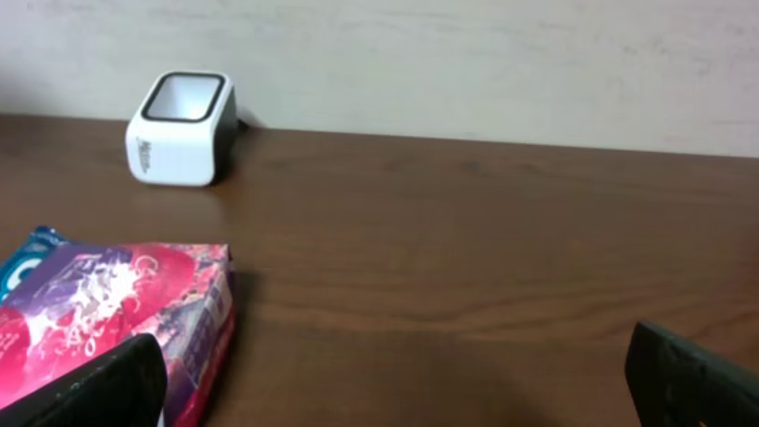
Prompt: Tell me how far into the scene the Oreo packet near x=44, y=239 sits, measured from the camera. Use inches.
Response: 13.3 in

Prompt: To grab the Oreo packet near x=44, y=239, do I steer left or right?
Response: left

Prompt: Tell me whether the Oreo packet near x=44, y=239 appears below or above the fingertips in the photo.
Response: above

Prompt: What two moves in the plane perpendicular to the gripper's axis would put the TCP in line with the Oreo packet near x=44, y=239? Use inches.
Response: left 10.0 in; down 3.6 in

